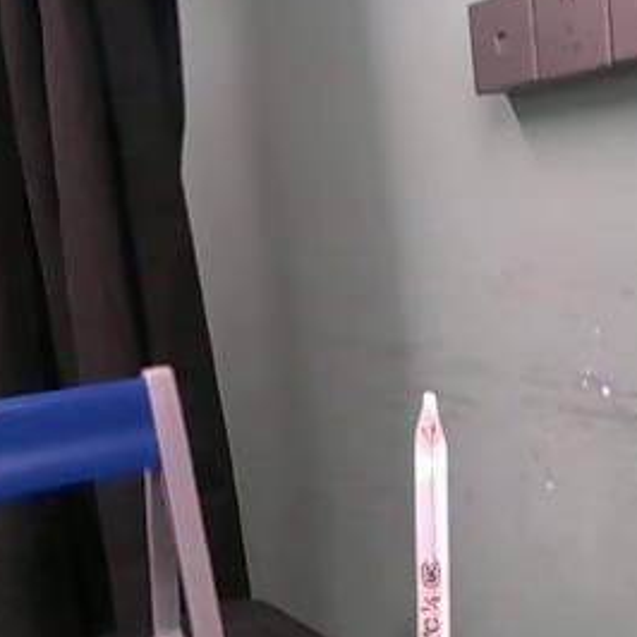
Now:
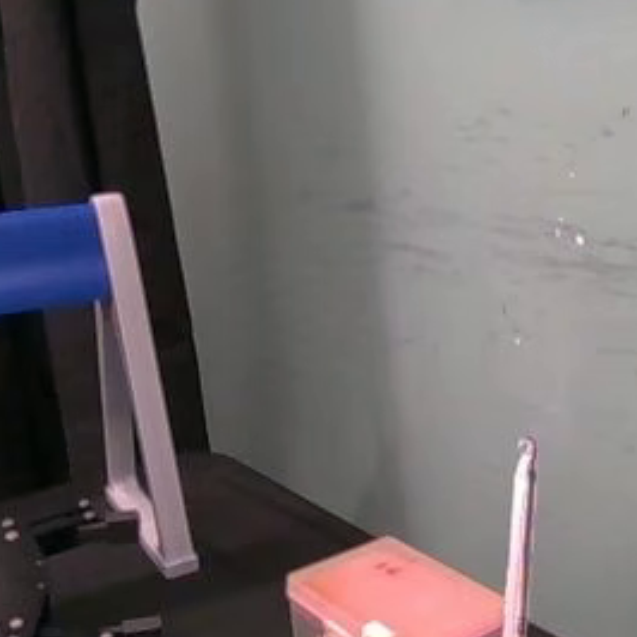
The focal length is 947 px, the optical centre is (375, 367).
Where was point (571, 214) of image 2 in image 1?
[596, 366]
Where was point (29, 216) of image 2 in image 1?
[84, 393]
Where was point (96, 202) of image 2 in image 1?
[147, 376]
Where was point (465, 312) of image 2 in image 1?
[497, 456]
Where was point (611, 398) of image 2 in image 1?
out of view
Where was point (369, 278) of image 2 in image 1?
[404, 421]
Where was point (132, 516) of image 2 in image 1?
out of view
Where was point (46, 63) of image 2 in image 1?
[98, 231]
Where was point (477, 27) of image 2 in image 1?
[501, 191]
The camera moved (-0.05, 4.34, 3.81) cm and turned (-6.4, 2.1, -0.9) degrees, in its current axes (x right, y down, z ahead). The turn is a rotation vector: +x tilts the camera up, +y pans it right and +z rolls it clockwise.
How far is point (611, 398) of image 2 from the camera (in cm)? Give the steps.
Same point in image 1: out of view, so can't triangulate
Depth ≈ 87.6 cm
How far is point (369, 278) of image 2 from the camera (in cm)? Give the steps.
Same point in image 1: (404, 421)
Lens distortion: small
Corrected for the turn = (404, 421) rotated by (6.4, -2.1, 0.9) degrees = (369, 315)
Shift in y = 315 − 278 = 37 px
Pixels from centre = 315 − 367 = -52 px
Depth = (focal length × move down − pixels from centre × move ahead) ÷ shift = (947 × 4.34 − (-52) × 3.81) ÷ 37 = (4109.98 − (-198.12)) ÷ 37 = 4308.1 ÷ 37 = 116.4 cm
